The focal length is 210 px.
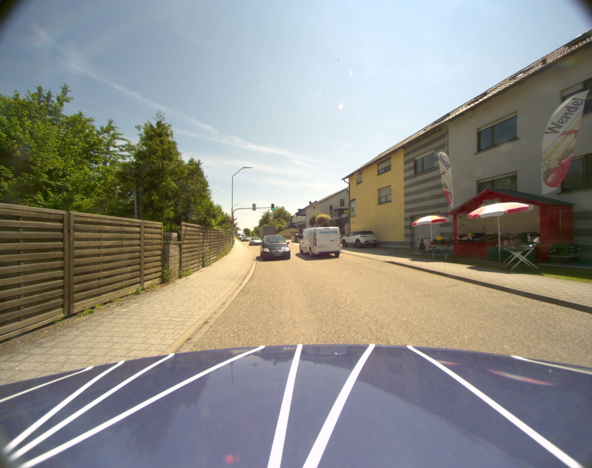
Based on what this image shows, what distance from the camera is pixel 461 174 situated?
39.6 feet

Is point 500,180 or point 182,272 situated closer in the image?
point 182,272

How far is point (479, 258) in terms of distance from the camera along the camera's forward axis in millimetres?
9423

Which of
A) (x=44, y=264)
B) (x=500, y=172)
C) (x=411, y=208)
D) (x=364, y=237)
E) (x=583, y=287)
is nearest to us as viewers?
(x=44, y=264)

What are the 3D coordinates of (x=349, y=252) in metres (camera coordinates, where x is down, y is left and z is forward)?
(1.44, -4.21, 16.67)

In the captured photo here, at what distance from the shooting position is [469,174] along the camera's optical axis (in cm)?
1164

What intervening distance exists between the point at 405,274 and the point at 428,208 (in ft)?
26.9

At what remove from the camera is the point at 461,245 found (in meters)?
9.85

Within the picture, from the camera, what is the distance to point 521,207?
8.00 m

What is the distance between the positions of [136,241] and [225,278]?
129 inches

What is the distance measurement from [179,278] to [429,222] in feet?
35.1

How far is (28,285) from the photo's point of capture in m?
3.24

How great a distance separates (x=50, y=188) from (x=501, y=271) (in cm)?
1753

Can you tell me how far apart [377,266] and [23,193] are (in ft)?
50.5

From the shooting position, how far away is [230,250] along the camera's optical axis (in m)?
19.1

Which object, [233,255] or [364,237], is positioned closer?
[233,255]

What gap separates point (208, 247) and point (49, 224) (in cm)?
715

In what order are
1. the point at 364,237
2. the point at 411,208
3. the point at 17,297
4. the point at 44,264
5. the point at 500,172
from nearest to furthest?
the point at 17,297, the point at 44,264, the point at 500,172, the point at 411,208, the point at 364,237

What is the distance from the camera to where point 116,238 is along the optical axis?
191 inches

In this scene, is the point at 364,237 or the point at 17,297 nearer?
the point at 17,297

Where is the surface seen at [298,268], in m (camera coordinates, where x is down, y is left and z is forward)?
(1.74, -0.12, 10.76)

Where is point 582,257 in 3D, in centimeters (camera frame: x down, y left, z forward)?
(89, -1065, 770)

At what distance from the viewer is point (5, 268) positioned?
3005 mm
